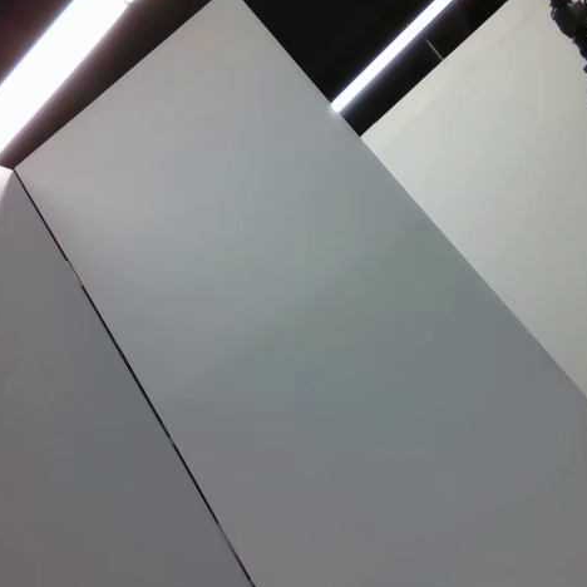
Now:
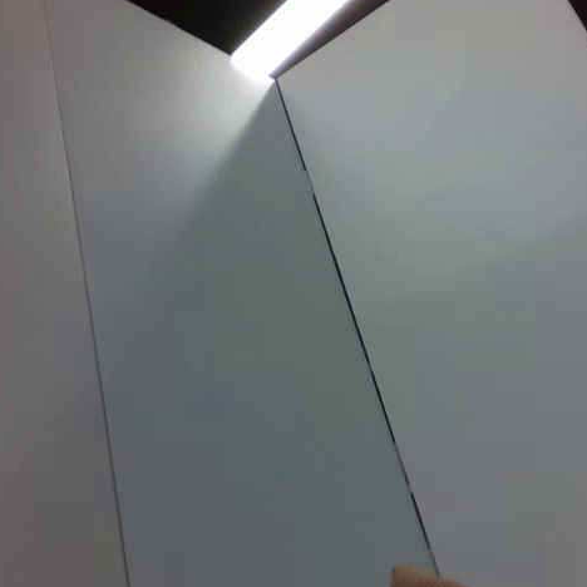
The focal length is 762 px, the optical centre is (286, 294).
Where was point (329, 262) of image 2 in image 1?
[112, 353]
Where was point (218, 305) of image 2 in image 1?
out of view
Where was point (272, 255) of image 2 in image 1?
[49, 358]
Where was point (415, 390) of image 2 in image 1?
[232, 468]
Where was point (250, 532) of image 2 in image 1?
out of view
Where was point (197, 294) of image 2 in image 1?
out of view
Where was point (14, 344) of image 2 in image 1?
out of view
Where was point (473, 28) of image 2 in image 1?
[212, 96]
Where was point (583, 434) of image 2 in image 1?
[403, 472]
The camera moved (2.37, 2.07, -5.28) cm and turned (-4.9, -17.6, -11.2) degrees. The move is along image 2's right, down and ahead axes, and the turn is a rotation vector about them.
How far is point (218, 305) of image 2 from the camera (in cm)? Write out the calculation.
Same point in image 1: out of view, so can't triangulate
Depth by eye ≈ 87.1 cm
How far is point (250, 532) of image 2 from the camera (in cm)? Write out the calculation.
Same point in image 1: out of view, so can't triangulate
Depth by eye ≈ 75.3 cm
